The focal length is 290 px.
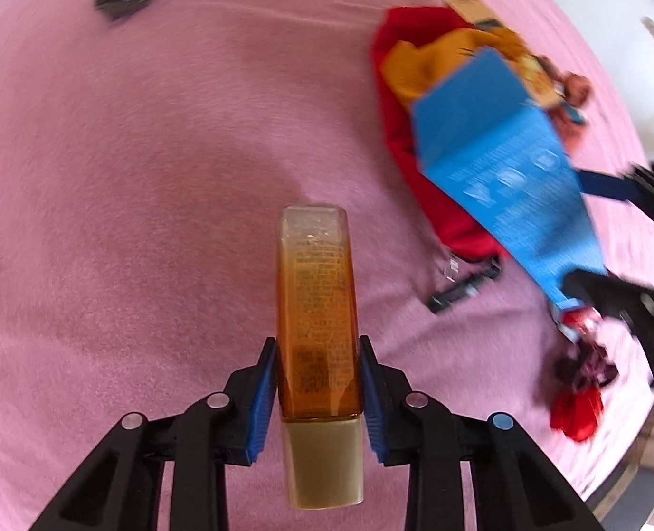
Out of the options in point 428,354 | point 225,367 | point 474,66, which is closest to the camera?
point 474,66

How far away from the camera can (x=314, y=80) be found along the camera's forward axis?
140 millimetres

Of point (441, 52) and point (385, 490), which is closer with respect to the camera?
point (441, 52)

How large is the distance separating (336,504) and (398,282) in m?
0.103

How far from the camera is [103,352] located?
105 mm

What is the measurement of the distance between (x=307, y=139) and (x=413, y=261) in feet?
0.265

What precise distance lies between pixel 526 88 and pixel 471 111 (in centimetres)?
1.9

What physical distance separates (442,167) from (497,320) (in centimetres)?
11.9

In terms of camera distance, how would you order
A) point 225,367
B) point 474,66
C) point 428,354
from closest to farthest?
point 474,66 < point 225,367 < point 428,354

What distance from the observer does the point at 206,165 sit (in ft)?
0.406

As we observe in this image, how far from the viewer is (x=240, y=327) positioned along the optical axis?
121mm

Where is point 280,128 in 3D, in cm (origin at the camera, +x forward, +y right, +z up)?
(13.3, -2.2, 6.8)

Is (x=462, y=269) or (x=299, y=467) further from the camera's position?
(x=462, y=269)

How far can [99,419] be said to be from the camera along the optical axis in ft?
0.328

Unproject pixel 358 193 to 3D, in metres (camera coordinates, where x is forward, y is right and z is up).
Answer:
(0.139, 0.016, 0.035)

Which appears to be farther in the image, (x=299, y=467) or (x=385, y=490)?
(x=385, y=490)

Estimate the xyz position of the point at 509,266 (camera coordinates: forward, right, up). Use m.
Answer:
(0.158, 0.115, 0.000)

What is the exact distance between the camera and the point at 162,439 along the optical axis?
0.059m

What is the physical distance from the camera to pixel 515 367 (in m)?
0.154

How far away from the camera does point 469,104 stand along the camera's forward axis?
0.067 meters

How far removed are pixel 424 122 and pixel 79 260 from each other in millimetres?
162

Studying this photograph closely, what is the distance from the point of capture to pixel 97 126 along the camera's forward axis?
111 mm

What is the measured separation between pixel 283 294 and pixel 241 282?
0.028 metres
